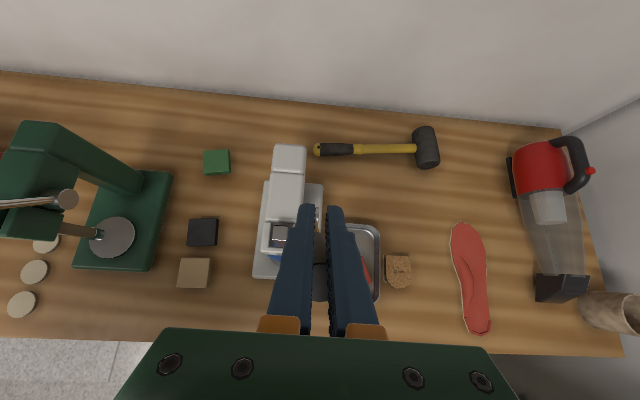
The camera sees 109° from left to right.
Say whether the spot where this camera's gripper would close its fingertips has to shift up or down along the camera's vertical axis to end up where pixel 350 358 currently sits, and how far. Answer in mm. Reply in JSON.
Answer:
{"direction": "down", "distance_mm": 26}

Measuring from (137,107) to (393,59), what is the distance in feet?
2.09

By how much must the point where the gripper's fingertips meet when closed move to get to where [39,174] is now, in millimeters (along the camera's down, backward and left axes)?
(-45, -140, 373)

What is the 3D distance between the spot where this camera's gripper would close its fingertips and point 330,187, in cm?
41.3

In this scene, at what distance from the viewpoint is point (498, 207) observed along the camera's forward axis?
602 millimetres

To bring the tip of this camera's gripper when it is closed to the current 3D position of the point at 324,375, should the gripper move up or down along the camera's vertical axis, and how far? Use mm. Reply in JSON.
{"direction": "down", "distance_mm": 27}

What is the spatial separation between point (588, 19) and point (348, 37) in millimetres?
419

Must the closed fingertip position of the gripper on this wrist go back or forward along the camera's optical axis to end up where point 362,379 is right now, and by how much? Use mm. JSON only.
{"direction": "back", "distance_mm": 119}

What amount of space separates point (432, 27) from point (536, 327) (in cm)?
68.0

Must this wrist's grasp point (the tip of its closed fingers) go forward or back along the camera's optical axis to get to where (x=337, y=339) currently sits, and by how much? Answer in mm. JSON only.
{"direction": "back", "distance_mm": 110}

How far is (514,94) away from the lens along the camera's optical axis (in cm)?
58.0

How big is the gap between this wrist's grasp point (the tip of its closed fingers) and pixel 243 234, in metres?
0.41

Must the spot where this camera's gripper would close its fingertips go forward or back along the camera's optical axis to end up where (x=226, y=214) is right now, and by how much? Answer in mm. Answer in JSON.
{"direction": "forward", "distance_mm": 368}

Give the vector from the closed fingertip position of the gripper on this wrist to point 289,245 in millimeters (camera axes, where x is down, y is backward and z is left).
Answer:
(11, 56, 15)

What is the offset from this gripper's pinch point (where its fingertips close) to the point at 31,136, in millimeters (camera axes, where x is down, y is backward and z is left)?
(-97, -147, 393)

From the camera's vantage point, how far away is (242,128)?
60.3cm

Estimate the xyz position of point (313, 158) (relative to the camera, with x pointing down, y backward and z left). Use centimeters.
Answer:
(-10.7, -59.6, 1.7)

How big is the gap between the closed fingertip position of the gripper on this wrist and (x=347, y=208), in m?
0.40

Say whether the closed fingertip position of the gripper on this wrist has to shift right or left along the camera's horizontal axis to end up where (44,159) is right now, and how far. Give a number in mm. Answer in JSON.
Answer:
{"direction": "left", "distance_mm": 372}

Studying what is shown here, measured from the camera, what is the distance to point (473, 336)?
0.51m
